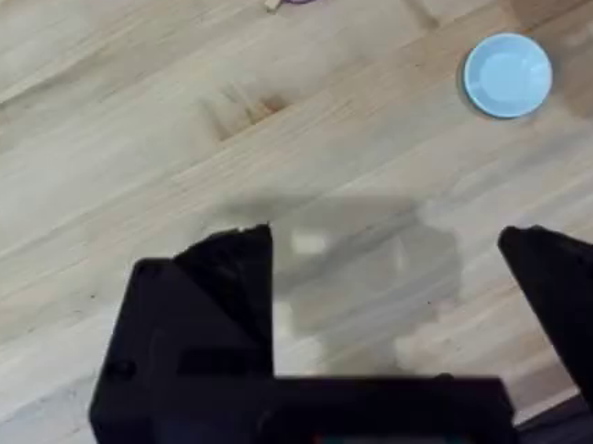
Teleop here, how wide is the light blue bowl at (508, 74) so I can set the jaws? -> Around 8.0 cm, I'd say.
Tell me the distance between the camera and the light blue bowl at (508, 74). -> Looks like 47.0 cm.
